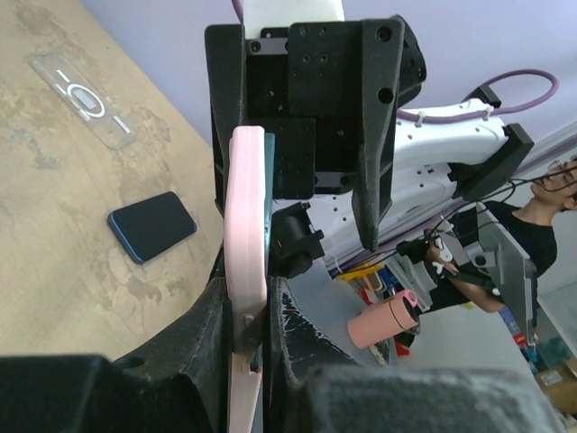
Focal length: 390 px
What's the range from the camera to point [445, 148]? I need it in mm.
I'd estimate 425 millimetres.

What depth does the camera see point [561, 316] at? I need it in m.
Its depth is about 3.069 metres.

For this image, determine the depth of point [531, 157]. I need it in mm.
Close to 764 millimetres.

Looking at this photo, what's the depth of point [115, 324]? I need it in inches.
It's about 15.0 inches away.

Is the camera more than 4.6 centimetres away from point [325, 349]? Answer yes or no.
Yes

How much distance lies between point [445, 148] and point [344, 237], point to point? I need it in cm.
I'd say 18.1 centimetres.

